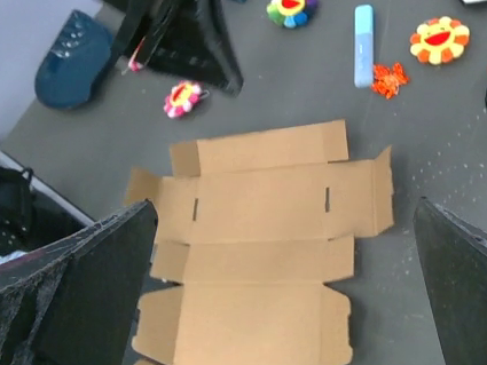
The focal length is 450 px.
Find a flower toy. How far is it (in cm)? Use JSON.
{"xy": [439, 40], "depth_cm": 52.7}
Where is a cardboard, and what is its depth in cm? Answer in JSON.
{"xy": [264, 212], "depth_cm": 53.5}
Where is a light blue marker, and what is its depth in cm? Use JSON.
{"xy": [362, 13], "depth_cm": 58.7}
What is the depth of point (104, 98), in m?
0.720
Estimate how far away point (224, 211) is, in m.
0.555
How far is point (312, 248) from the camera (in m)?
0.496
